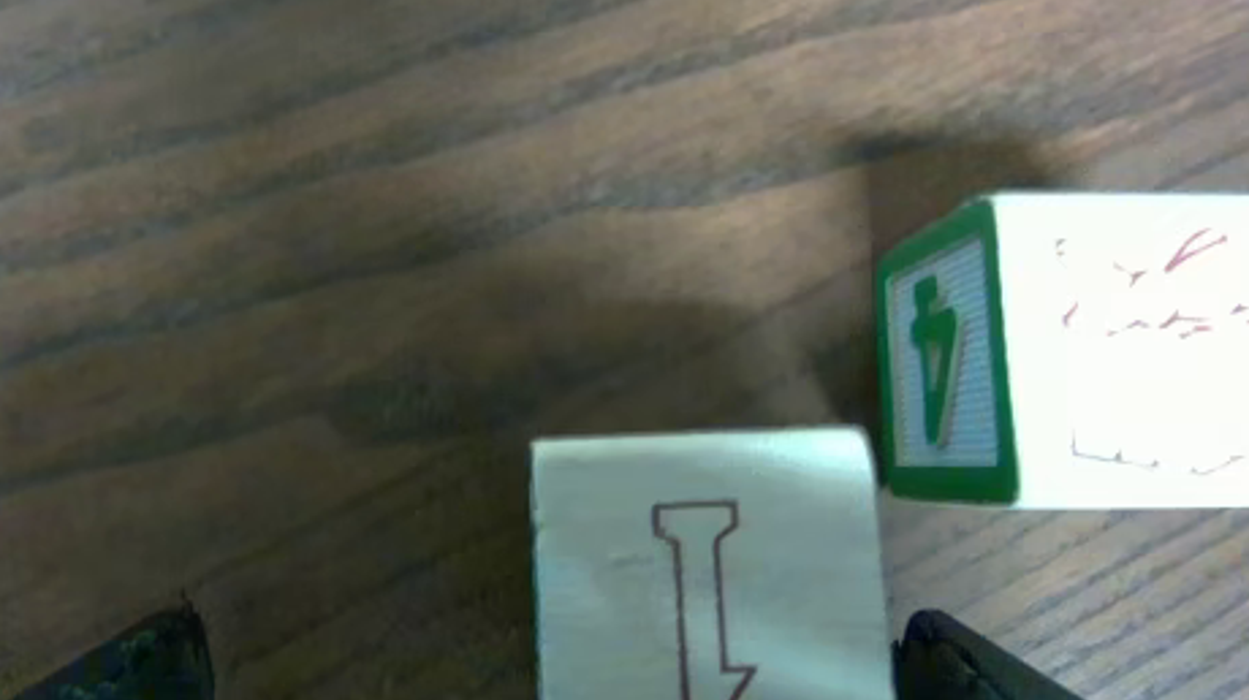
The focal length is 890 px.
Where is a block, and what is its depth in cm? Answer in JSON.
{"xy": [704, 527], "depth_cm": 7.7}
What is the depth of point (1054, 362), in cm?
8.1
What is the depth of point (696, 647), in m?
0.076
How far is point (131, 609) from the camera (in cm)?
10.3
